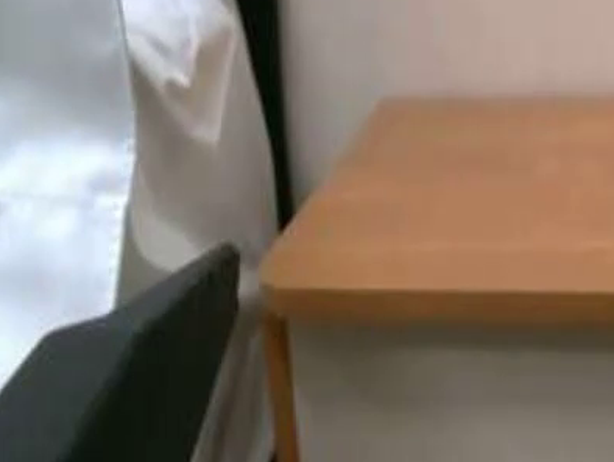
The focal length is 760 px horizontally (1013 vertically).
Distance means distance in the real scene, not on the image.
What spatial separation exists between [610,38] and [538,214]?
10.73 inches

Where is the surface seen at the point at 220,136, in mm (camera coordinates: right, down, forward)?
(-54, -47, 537)

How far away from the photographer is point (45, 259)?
0.154 m

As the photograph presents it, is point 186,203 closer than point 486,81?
Yes

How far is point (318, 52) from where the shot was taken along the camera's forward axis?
731 millimetres

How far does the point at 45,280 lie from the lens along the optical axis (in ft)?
0.502

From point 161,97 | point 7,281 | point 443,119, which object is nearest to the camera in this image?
point 7,281

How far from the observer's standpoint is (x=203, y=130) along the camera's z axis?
0.511m

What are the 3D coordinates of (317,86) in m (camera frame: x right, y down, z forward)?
(0.013, -0.102, 0.739)

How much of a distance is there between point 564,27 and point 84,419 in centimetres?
62.8

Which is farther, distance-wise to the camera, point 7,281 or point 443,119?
point 443,119

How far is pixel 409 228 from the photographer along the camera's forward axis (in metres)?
0.441

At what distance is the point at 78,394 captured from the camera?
9.3 cm

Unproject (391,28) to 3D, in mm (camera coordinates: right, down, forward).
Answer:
(79, -139, 701)

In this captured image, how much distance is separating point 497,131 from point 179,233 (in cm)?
24.4

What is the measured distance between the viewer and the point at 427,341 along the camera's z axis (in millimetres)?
397

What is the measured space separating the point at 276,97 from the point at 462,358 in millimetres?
390

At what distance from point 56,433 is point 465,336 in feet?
1.050

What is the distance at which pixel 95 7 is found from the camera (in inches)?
5.72

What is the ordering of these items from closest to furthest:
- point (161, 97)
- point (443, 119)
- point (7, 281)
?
point (7, 281)
point (161, 97)
point (443, 119)

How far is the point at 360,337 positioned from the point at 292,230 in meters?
0.076

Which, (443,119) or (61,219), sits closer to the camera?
(61,219)

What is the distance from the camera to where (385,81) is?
28.07 inches
